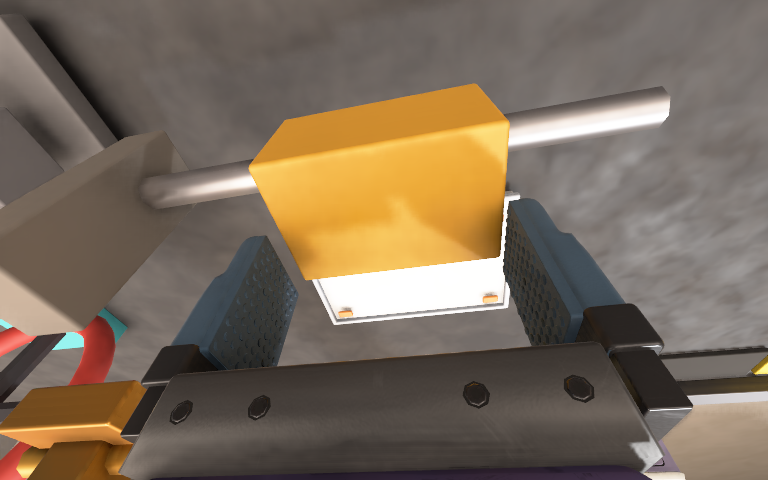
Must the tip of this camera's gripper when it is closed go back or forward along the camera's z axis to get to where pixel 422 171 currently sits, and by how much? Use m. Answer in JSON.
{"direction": "back", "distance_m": 0.024}

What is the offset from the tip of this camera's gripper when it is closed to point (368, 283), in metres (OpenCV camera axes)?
(-0.021, 0.046, 0.234)

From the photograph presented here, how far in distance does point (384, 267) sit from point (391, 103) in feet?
0.234

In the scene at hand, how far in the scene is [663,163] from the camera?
273 mm

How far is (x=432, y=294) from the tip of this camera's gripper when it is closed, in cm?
25.9

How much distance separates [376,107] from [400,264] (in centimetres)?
6.9

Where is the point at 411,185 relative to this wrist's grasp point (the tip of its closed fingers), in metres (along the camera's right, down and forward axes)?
(0.008, -0.025, -0.020)

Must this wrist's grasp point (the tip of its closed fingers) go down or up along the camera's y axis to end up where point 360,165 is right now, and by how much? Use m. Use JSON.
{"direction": "up", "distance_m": 0.032}

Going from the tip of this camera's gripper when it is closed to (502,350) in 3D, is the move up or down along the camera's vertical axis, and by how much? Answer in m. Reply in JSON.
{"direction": "down", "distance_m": 0.017}

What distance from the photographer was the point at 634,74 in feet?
0.751

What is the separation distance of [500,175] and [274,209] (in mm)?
84

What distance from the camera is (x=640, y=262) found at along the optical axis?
1.147ft

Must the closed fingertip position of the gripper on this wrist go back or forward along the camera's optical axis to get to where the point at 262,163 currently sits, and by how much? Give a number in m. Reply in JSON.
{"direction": "back", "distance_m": 0.024}

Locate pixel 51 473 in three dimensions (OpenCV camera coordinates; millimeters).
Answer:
(-146, 102, 135)

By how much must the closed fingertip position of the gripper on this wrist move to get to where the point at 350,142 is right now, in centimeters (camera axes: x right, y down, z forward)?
(-1.4, -4.0, -2.5)

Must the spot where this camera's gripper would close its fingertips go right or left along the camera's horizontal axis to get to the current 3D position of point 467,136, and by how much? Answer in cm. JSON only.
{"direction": "right", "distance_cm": 2.5}

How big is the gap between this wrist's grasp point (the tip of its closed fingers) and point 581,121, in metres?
0.111

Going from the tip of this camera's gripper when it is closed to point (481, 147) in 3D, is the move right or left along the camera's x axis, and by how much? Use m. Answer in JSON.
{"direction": "right", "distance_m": 0.030}

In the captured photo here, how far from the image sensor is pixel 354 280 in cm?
36.3

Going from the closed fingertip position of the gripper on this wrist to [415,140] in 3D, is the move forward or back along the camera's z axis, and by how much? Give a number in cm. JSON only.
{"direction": "back", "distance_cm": 3.1}
